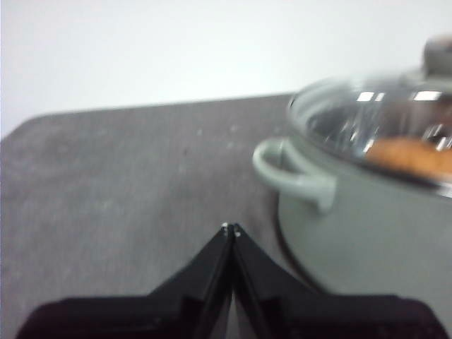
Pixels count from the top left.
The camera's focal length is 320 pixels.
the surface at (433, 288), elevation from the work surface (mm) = 75
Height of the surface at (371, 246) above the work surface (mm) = 88
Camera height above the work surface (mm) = 230
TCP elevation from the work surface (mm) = 141
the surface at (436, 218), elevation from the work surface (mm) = 121
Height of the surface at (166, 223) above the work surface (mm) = 0
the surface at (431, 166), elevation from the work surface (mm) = 102
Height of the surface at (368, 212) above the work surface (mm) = 110
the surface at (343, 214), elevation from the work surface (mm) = 101
